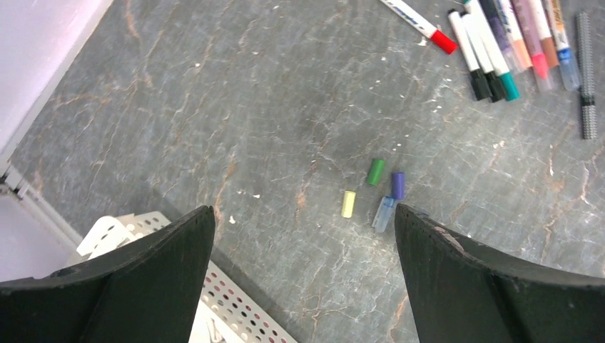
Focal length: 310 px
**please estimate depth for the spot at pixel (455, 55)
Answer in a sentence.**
In camera coordinates, the spot at pixel (455, 55) has a depth of 13.4 inches.

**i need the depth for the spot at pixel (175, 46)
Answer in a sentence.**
The camera is separated from the spot at pixel (175, 46) by 15.7 inches.

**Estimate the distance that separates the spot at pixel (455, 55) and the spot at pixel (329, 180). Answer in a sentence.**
From the spot at pixel (455, 55) to the spot at pixel (329, 180) it is 7.8 inches.

